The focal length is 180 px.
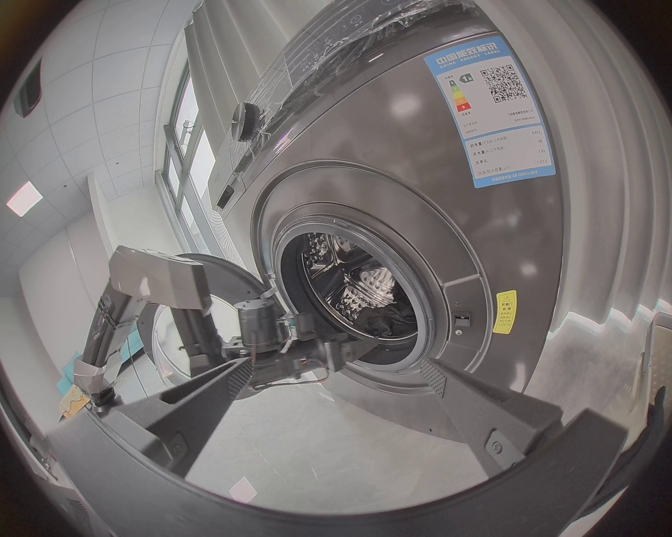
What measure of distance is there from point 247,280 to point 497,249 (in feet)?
1.433

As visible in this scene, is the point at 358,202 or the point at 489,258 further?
the point at 358,202

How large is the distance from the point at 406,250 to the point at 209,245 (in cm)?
270.6

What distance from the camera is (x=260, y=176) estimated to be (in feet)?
0.811

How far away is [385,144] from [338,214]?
3.85 inches

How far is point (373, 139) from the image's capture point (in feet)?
0.450

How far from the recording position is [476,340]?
171 mm

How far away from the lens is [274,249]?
0.335 m

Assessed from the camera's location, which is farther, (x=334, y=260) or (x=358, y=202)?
(x=334, y=260)

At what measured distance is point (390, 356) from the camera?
1.089 feet

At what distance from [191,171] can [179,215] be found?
143.0cm

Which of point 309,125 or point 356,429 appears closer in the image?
point 309,125

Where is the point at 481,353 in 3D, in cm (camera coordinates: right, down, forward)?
(17.5, 10.4, 17.1)

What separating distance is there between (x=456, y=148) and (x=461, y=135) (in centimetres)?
1.0

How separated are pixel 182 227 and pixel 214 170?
12.062 ft

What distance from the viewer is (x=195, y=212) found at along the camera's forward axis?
6.717 ft

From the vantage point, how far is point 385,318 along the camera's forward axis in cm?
42.7

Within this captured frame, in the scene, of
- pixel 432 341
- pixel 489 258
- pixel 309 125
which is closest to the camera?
pixel 489 258

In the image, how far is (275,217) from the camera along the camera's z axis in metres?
0.290

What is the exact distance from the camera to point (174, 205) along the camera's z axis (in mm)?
2641

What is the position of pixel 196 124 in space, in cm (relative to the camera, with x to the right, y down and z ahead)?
(-145.6, -149.3, 127.1)

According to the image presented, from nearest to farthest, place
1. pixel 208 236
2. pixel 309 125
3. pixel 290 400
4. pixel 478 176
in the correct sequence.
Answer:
pixel 478 176
pixel 309 125
pixel 290 400
pixel 208 236

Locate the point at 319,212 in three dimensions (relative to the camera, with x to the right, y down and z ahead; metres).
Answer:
(-0.022, -0.072, 0.231)
